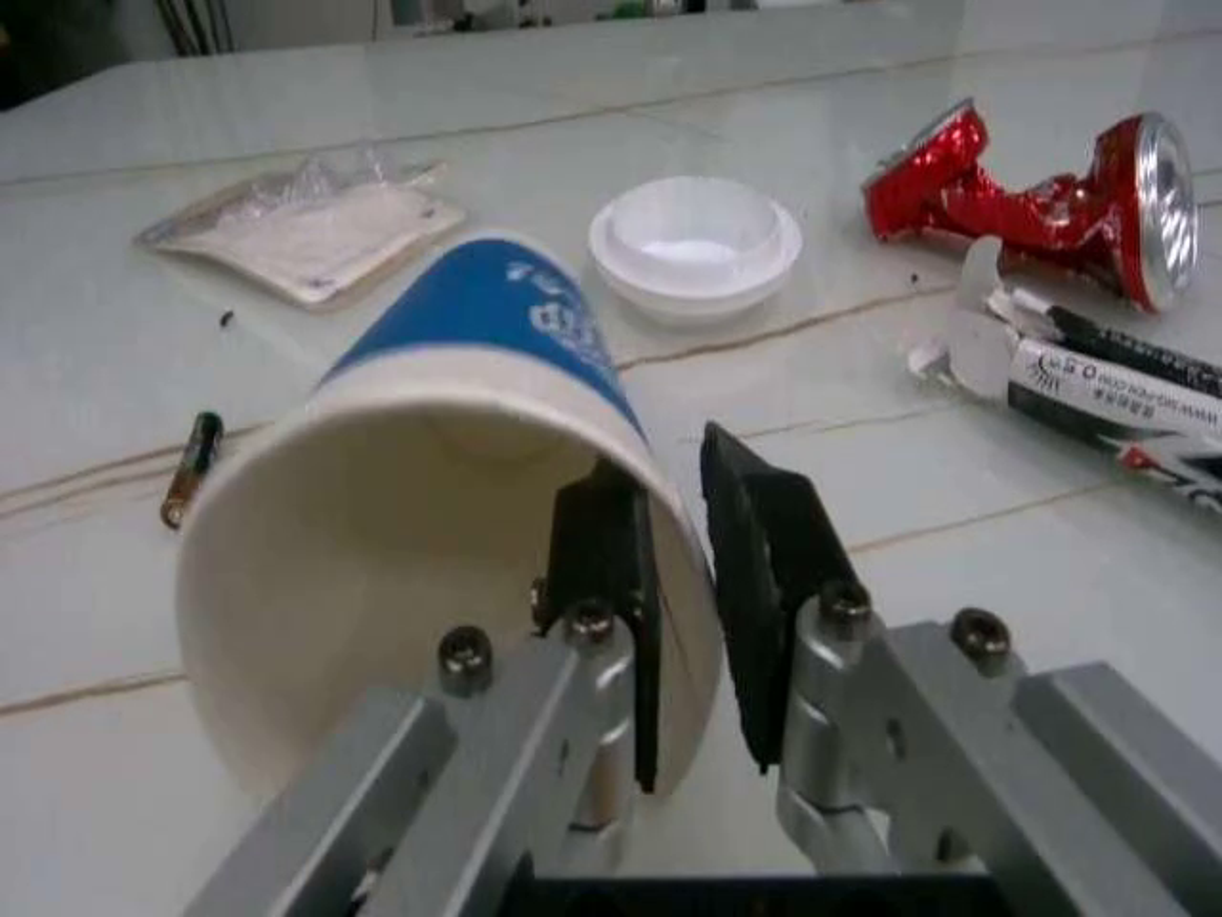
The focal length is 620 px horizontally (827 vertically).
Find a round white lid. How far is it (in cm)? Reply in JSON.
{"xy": [694, 239], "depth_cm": 29.1}
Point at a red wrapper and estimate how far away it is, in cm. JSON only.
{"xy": [1033, 216], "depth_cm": 23.7}
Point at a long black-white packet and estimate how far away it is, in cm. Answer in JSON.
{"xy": [1127, 383], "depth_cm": 16.7}
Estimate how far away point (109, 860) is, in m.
0.128
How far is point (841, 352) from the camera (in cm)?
22.8
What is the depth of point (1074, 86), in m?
0.411
